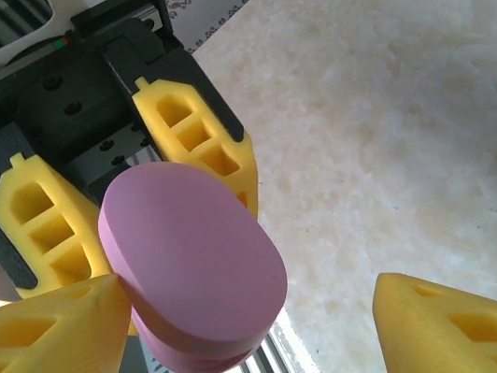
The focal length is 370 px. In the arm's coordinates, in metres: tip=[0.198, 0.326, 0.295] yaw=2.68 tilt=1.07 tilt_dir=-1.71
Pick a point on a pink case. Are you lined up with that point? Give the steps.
Pink case: at (200, 269)
Where the gripper would land if it went straight down: (254, 291)
Offset right in the picture ≈ -0.007 m
Offset up in the picture ≈ 0.003 m
Picture right, in the arm's axes = (cos(yaw), sin(yaw)) = (cos(2.68), sin(2.68)) = (-0.895, 0.445)
Picture up, in the arm's axes = (-sin(yaw), cos(yaw)) = (-0.445, -0.895)
Move = offset right · picture right + offset up · picture up = -0.007 · (-0.895, 0.445) + 0.003 · (-0.445, -0.895) = (0.005, -0.006) m
New position = tip + move = (0.198, 0.326) + (0.005, -0.006) = (0.203, 0.320) m
Distance to move = √(0.005² + (-0.006)²) = 0.008 m
Lined up (within 0.02 m)? 0.008 < 0.02, so yes
